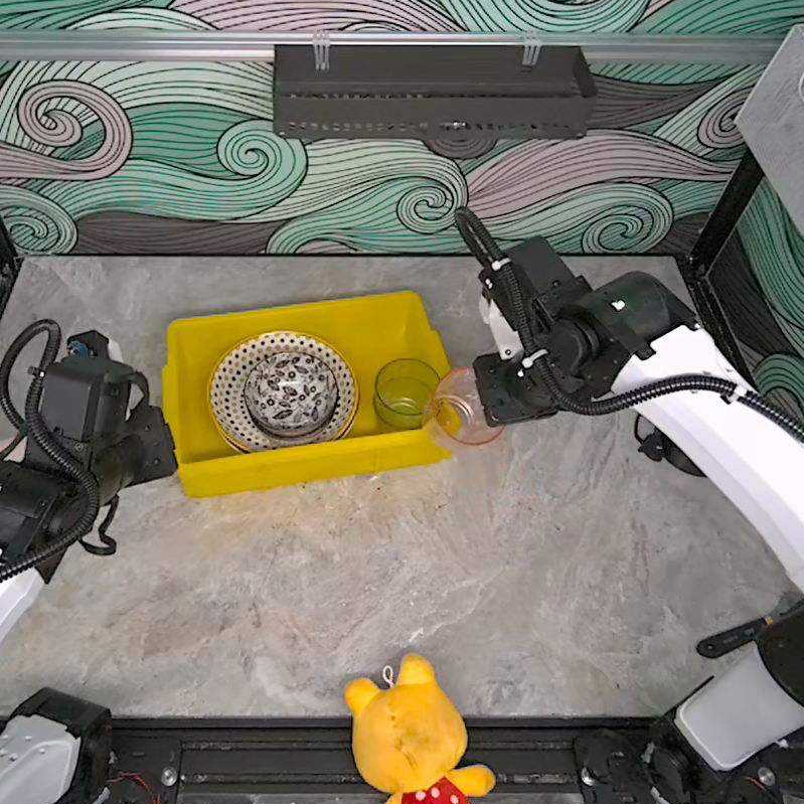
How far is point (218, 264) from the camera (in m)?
1.238
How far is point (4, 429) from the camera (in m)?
1.021
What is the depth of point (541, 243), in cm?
61.1
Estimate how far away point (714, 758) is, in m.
0.620
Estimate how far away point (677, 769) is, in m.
0.647
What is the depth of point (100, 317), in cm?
116.0
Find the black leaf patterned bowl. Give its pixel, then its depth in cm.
(289, 393), 96.1 cm
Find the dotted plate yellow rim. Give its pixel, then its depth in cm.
(274, 390), 95.9 cm
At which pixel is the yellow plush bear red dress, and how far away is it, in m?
(411, 738), 0.703 m
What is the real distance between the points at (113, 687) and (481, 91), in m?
0.851
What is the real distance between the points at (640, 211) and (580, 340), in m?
0.789
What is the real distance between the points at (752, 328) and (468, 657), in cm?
69.9
